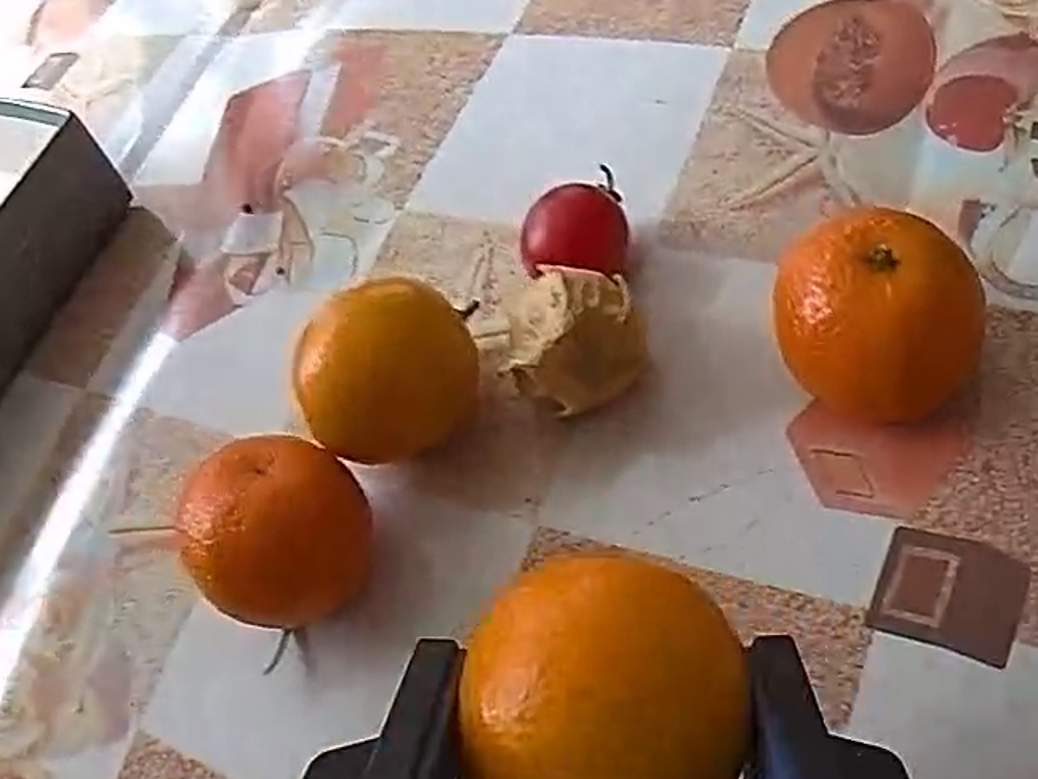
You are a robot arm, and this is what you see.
hey, quick one: if someone slid the orange at (608, 722) over to the yellow-brown round fruit at (386, 362), would it be getting closer to the camera or farther from it? Farther.
Considering only width, is the yellow-brown round fruit at (386, 362) too wide to pass between fingers opened to 2 cm? Yes.
To put the yellow-brown round fruit at (386, 362) where the orange at (608, 722) is, should it go right or left in the photo? Right.
